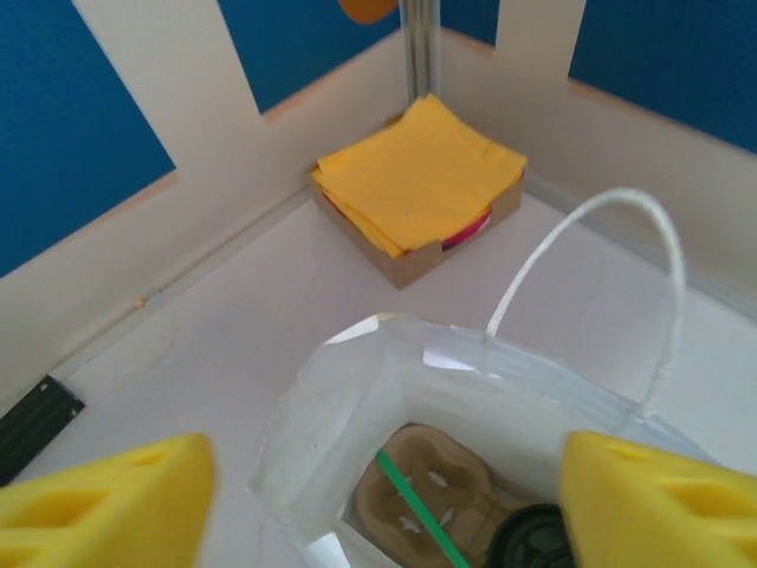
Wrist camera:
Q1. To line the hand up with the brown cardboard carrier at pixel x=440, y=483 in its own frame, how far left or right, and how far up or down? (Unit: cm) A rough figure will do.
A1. 6 centimeters to the right; 29 centimeters down

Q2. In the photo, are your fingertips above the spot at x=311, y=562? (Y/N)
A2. Y

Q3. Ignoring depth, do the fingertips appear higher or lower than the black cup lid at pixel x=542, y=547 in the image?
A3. higher

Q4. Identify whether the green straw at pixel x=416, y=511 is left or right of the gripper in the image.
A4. right

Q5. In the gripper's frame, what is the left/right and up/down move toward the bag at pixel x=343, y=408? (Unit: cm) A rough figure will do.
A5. 2 centimeters to the left; 12 centimeters down

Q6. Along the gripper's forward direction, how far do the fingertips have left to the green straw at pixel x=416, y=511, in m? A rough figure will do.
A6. about 0.17 meters

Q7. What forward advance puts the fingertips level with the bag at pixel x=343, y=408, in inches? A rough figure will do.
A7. about 6 inches

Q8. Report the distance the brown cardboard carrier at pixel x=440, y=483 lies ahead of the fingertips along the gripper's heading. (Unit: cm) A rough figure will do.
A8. about 25 centimeters

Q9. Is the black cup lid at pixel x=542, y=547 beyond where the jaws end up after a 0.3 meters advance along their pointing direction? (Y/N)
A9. N

